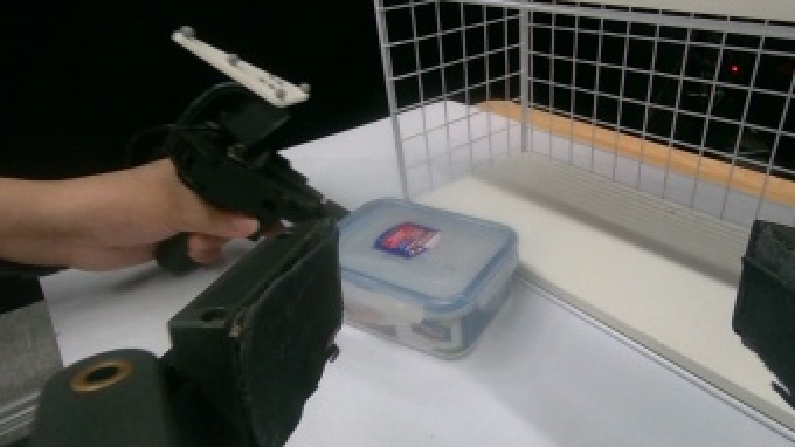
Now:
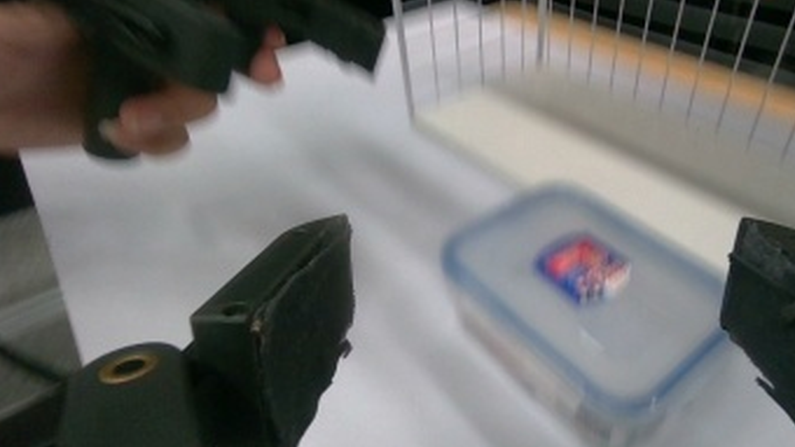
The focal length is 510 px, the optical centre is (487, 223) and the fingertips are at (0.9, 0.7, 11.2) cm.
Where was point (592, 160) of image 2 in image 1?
[578, 241]
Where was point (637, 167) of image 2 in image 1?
[620, 246]
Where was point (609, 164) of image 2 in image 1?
[593, 245]
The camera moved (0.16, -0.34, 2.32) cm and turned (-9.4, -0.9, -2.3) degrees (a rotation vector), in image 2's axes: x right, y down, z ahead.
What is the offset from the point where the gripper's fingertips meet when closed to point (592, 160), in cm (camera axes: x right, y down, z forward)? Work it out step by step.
Same point in image 1: (578, 241)
Lens distortion: small
Corrected for the turn = (578, 241) rotated by (9.4, 0.9, 2.3) degrees = (588, 161)
Shift in x = 588 - 592 = -4 px, too small to triangulate
Estimated depth ≈ 36.5 cm
Right of the camera = (x - centre x) * depth / focal length = (592 - 487) * 36.5 / 510 = 7.5 cm
Down from the camera = (y - centre y) * depth / focal length = (160 - 223) * 36.5 / 510 = -4.5 cm
From the fingertips = (right, down, depth) - fingertips = (7.5, -4.5, 36.5) - (0.9, 0.7, 11.2) = (6.6, -5.2, 25.3) cm
Is that point where the fingertips would close? no
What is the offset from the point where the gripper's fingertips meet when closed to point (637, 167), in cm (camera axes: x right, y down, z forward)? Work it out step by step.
Same point in image 1: (620, 246)
Lens distortion: small
Corrected for the turn = (620, 246) rotated by (9.4, 0.9, 2.3) degrees = (630, 168)
Shift in x = 630 - 637 = -7 px, too small to triangulate
Estimated depth ≈ 35.6 cm
Right of the camera = (x - centre x) * depth / focal length = (637 - 487) * 35.6 / 510 = 10.5 cm
Down from the camera = (y - centre y) * depth / focal length = (167 - 223) * 35.6 / 510 = -3.9 cm
From the fingertips = (right, down, depth) - fingertips = (10.5, -3.9, 35.6) - (0.9, 0.7, 11.2) = (9.6, -4.6, 24.4) cm
Is that point where the fingertips would close? no
